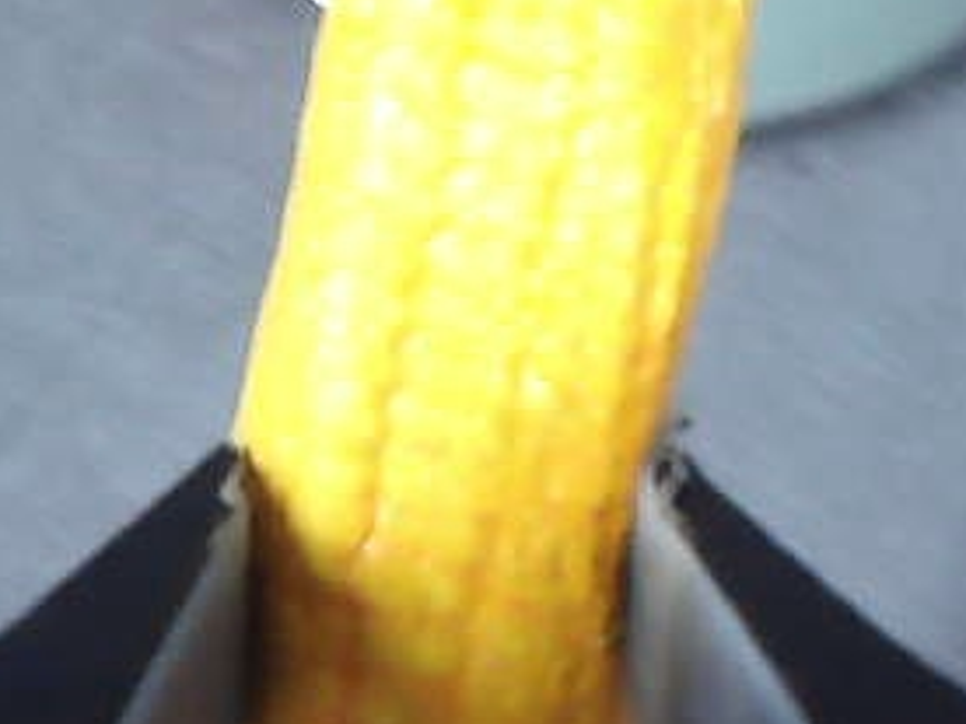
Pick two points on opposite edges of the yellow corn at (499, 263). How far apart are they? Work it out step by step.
Real size ≈ 3.2 cm
Endpoints: (284, 227), (694, 296)
Apparent size = √((694 - 284)² + (296 - 227)²) = 416 px
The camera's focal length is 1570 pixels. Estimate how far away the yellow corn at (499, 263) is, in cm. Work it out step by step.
Distance = focal length · real size / apparent size = 1570 · 3.2 / 416 = 12.1 cm
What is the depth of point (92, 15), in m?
0.488
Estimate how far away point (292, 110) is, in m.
0.463
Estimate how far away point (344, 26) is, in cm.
12.0
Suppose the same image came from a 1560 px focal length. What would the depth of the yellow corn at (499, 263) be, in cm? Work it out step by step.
Distance = focal length · real size / apparent size = 1560 · 3.2 / 416 = 12.0 cm
